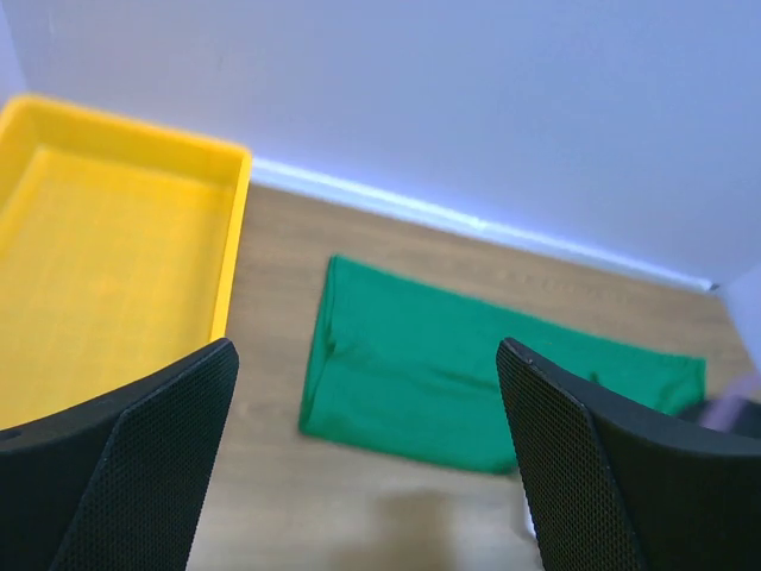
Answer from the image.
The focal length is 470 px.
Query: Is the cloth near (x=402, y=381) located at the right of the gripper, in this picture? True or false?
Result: true
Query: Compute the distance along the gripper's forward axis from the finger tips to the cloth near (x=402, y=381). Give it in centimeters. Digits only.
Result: 17.5
